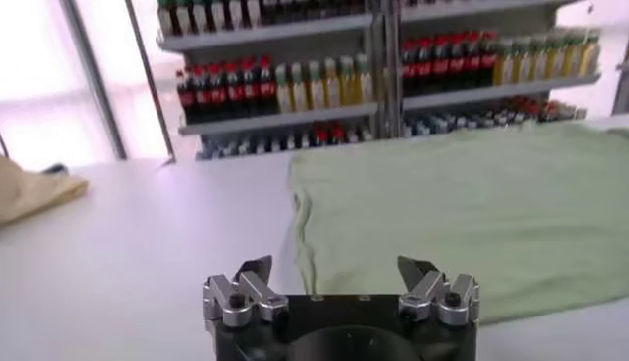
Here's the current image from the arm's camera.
depth of pixel x=2, y=96: 1.80 m
depth reading for pixel x=99, y=144: 2.04 m
depth reading for pixel x=42, y=152: 1.94 m
pixel x=85, y=62 distance to camera: 1.86 m
range to pixel x=85, y=61: 1.86 m
distance camera to pixel x=133, y=104: 2.06 m
distance camera to pixel x=453, y=63: 1.14 m
